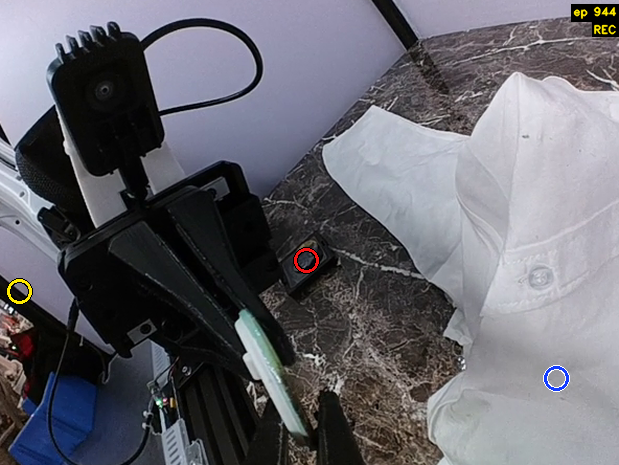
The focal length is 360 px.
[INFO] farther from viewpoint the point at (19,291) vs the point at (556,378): point at (19,291)
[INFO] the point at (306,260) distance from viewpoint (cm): 42.4
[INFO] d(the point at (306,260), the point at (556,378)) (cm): 31.4
